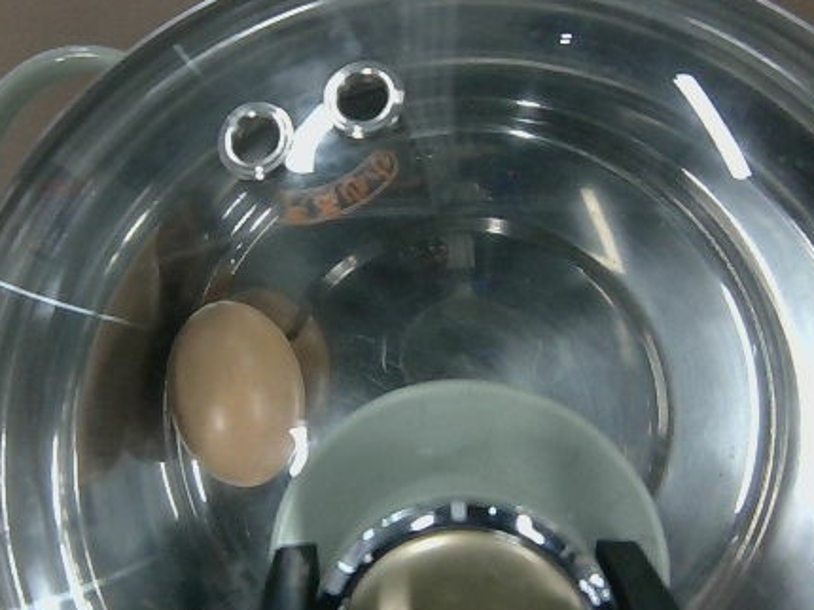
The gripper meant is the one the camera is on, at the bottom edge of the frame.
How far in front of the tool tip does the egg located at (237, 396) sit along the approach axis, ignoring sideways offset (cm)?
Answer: 10.4 cm
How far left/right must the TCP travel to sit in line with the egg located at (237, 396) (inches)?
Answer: 2.3 in left
